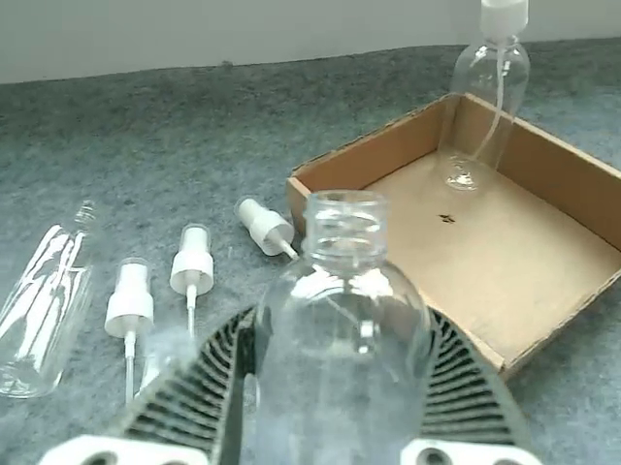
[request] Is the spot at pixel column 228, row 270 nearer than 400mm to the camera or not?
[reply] Yes.
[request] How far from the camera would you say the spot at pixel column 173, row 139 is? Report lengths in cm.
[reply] Estimated at 35cm.
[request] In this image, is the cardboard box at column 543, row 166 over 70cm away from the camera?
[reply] No.
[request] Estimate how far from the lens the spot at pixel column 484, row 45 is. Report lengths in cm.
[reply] Looks like 24cm.
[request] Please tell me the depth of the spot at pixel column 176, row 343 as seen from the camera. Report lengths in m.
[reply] About 0.23m.
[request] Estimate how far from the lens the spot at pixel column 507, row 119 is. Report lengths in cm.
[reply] Roughly 27cm from the viewpoint.
